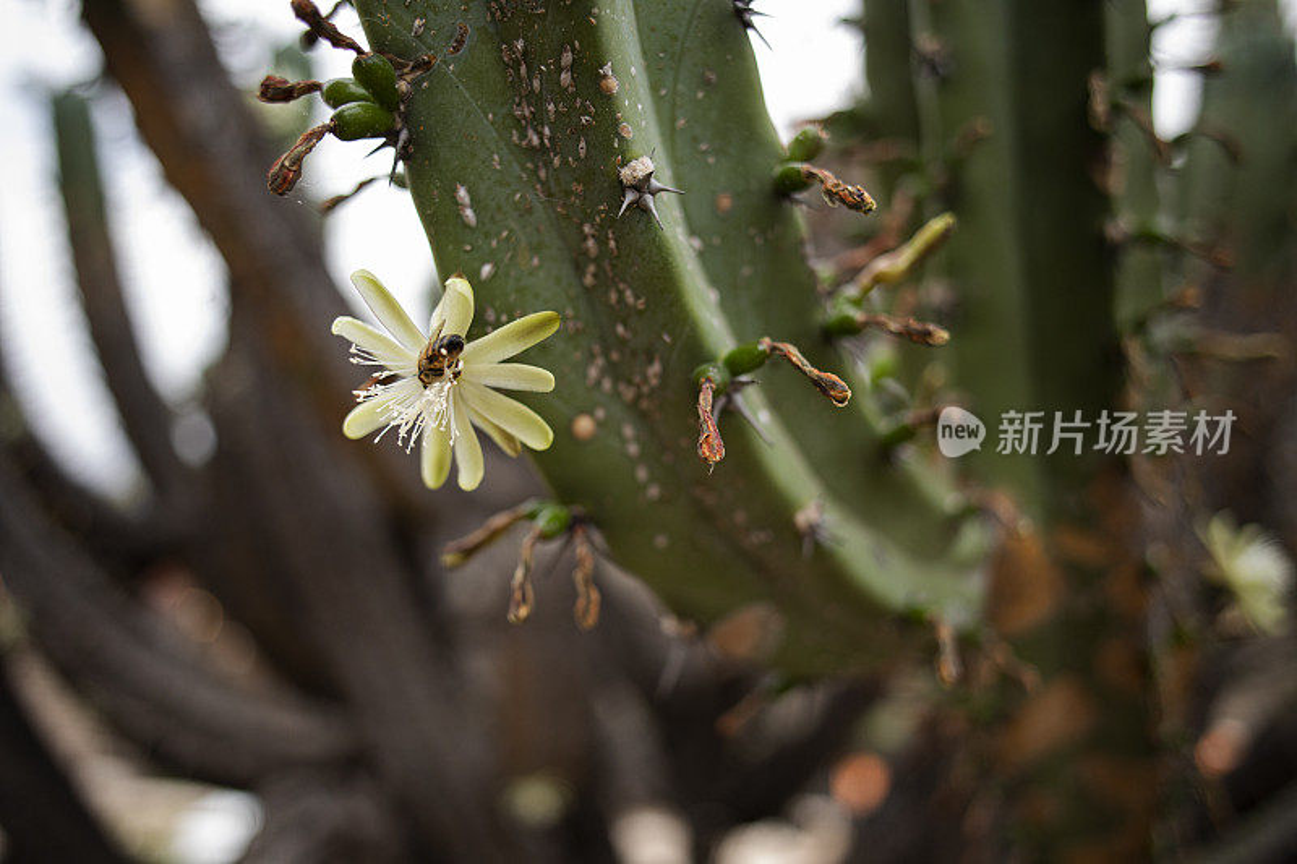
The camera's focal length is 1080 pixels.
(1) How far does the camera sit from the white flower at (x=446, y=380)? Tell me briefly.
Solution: Around 5.5 inches.
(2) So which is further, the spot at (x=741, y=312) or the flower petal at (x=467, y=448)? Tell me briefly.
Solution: The spot at (x=741, y=312) is further.
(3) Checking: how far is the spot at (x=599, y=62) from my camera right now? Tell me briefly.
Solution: Maybe 5.5 inches.
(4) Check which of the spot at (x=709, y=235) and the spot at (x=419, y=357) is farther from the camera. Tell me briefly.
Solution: The farther one is the spot at (x=709, y=235).
